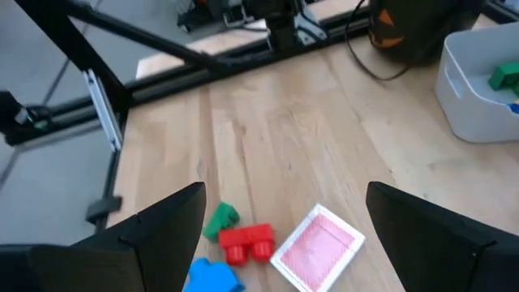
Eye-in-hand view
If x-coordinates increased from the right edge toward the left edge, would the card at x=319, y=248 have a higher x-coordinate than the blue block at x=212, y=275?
no
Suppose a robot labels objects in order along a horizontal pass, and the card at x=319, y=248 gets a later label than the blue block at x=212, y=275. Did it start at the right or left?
left
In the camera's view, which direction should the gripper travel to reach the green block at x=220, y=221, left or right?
left
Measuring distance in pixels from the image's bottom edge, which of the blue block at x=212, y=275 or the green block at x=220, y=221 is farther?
the green block
